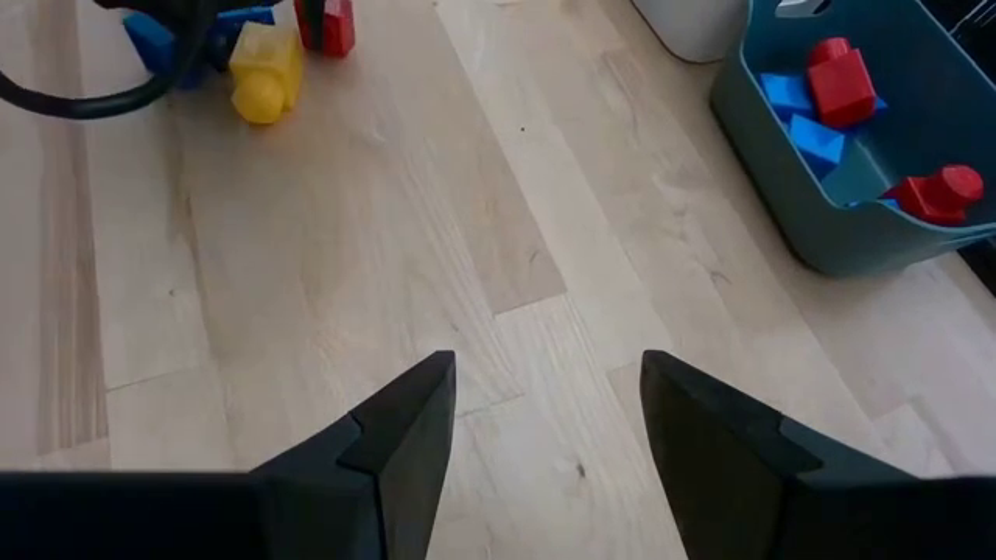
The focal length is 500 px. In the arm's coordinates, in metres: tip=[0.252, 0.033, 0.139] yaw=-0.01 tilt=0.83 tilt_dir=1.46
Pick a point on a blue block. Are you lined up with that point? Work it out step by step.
Blue block: pixel (817, 140)
Spot straight below the gripper: (489, 462)
Gap right in the picture ≈ 0.219 m
Gap up in the picture ≈ 0.208 m
Picture right, in the arm's axes = (cos(yaw), sin(yaw)) = (cos(-0.01), sin(-0.01)) = (1.000, -0.010)
Picture up, in the arm's axes = (-sin(yaw), cos(yaw)) = (0.010, 1.000)
Move = gap right * picture right + gap up * picture up = 0.219 * (1.000, -0.010) + 0.208 * (0.010, 1.000) = (0.221, 0.206) m
Target = tip + move = (0.252, 0.033) + (0.221, 0.206) = (0.473, 0.239) m
Length of the move = sqrt(0.221^2 + 0.206^2) = 0.302 m
Lined up (within 0.02 m)? 0.302 >= 0.02, so no
